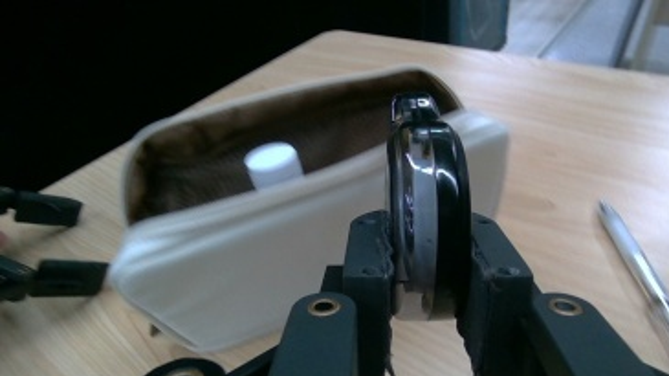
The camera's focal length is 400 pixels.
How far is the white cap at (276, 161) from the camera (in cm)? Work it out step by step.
True size ≈ 2.4 cm
Endpoints: (248, 171), (297, 155)
Apparent size = √((297 - 248)² + (171 - 155)²) = 52 px
Depth = focal length · true size / apparent size = 400 · 2.4 / 52 = 18.5 cm
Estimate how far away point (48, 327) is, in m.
0.26
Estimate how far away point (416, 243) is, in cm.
8.4
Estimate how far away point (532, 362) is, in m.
0.07
